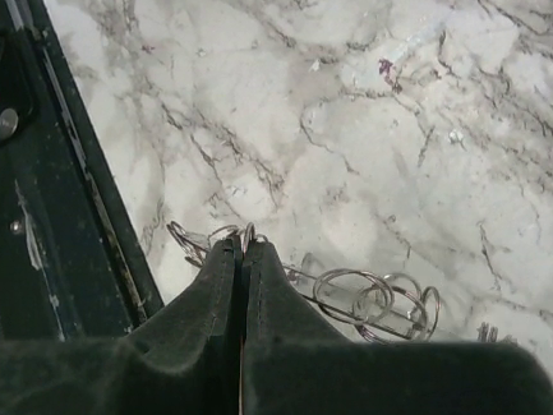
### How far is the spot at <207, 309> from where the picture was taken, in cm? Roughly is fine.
Roughly 9 centimeters.

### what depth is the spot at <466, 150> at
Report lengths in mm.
Roughly 266 millimeters.

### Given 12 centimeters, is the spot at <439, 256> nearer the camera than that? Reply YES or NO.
NO.

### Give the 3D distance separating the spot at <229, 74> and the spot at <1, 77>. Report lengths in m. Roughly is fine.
Roughly 0.26 meters.

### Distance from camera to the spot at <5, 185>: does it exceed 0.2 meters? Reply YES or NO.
YES.

